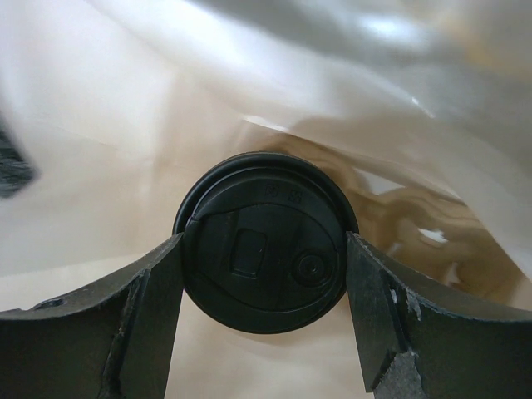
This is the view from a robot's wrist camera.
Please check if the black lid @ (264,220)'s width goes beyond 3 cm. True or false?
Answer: true
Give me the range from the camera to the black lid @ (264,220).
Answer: I'd estimate 13.9 cm.
